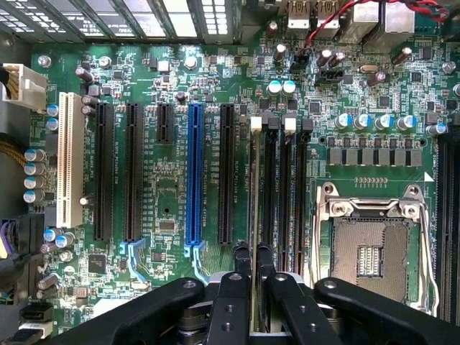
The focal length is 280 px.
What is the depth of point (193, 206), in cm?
18.1
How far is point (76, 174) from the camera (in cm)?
18.2
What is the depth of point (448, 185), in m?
0.181
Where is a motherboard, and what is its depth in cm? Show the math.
Pixel: (194, 150)
Edges: (44, 185), (437, 165)
Size in pixels = sqrt((437 - 44)**2 + (185 - 165)**2) = 394 px
Real size ~ 26.3 cm
Distance from the camera = focal length * real size / size in pixels = 280 * 26.3 / 394 = 18.7 cm
